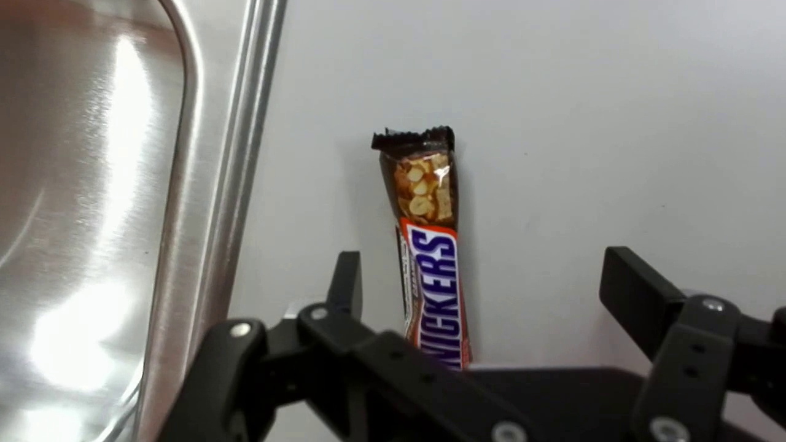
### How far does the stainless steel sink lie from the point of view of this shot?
About 8.0 inches from the camera.

